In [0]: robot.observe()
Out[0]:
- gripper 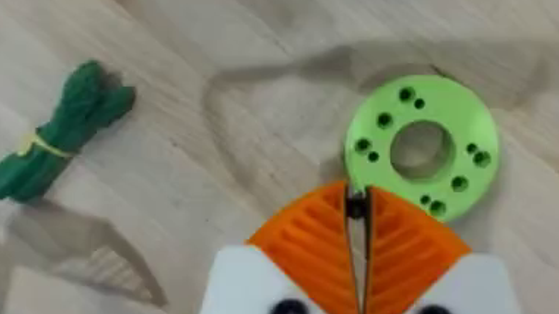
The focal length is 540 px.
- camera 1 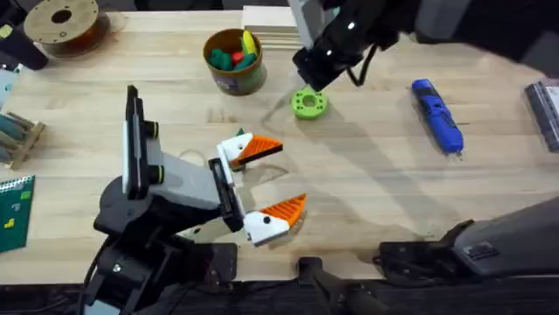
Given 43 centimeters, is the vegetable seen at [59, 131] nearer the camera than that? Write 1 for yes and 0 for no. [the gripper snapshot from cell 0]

1

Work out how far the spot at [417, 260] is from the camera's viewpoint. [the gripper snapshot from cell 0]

Relative to the camera, the spot at [417, 260] sits at a depth of 15.8 centimeters.

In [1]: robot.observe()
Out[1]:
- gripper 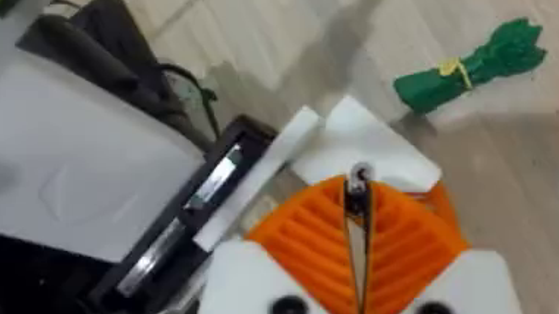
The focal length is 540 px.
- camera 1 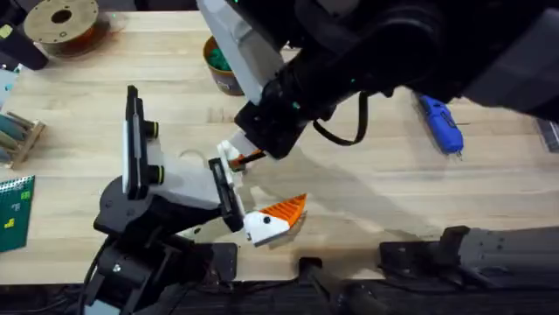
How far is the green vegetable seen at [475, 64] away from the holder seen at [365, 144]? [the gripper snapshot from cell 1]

The actual distance between the green vegetable seen at [475, 64] and the holder seen at [365, 144] is close to 16.1 centimeters.

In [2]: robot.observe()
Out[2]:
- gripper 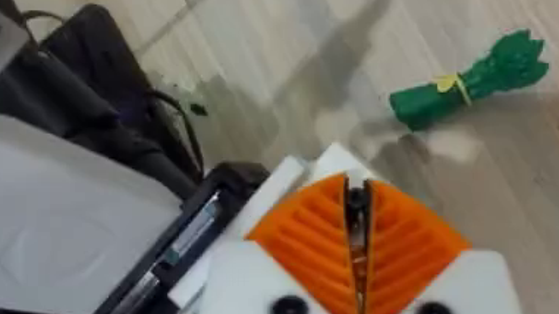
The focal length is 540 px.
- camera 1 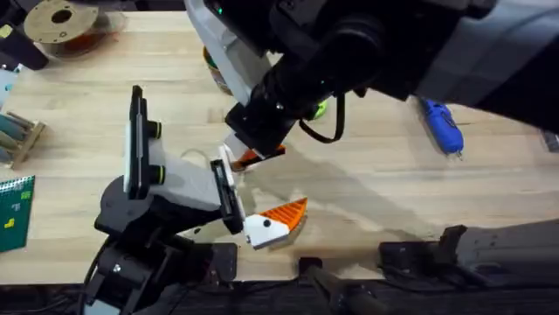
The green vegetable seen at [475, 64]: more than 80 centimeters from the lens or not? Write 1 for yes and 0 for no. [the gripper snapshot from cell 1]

0

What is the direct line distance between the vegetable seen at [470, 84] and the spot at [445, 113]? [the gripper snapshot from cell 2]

A string stretched from the vegetable seen at [470, 84] to the spot at [445, 113] would measure 2.6 centimeters.

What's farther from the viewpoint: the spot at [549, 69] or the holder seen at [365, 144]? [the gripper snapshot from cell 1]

Looking at the spot at [549, 69] and the holder seen at [365, 144], the one further back is the spot at [549, 69].

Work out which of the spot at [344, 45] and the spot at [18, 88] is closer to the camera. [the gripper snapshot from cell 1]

Between the spot at [344, 45] and the spot at [18, 88], the one that comes first in depth is the spot at [18, 88].

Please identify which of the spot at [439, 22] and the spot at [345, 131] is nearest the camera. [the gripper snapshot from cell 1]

Measured from the camera, the closer of the spot at [439, 22] and the spot at [345, 131] is the spot at [345, 131].

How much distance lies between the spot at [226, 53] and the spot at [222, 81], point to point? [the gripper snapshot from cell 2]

The direct distance between the spot at [226, 53] and the spot at [222, 81] works out to 2.1 centimeters.

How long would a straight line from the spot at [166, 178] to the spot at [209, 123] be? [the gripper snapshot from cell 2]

The estimated distance from the spot at [209, 123] to the spot at [166, 178] is 19.9 centimeters.

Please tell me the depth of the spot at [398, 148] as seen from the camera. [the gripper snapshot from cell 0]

The camera is separated from the spot at [398, 148] by 32.0 centimeters.

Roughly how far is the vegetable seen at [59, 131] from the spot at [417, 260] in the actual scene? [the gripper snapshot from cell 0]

The 3D distance between the vegetable seen at [59, 131] and the spot at [417, 260] comes to 23.7 centimeters.

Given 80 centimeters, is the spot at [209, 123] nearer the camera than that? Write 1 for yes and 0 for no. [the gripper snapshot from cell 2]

1

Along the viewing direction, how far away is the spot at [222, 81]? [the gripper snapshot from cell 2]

Looking through the camera, the spot at [222, 81] is about 41.1 centimeters away.

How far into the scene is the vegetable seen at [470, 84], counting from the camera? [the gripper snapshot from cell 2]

The camera's distance to the vegetable seen at [470, 84] comes out to 32.4 centimeters.

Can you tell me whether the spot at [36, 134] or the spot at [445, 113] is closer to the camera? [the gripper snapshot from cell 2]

When the spot at [36, 134] and the spot at [445, 113] are compared by distance to the camera, the closer is the spot at [36, 134].

